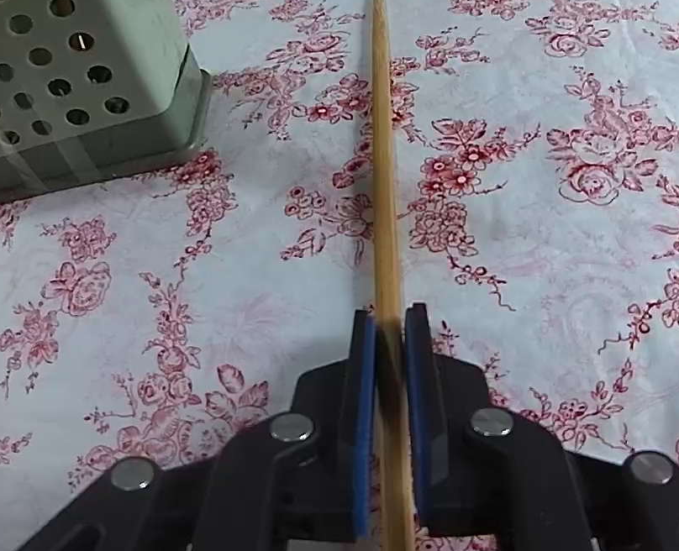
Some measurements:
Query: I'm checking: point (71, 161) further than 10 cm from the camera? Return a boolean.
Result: true
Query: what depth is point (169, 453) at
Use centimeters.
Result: 12.7 cm
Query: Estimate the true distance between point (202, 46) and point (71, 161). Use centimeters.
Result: 9.2 cm
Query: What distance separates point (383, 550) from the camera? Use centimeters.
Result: 10.5 cm
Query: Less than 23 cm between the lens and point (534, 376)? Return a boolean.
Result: true
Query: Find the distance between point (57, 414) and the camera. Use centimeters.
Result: 13.8 cm
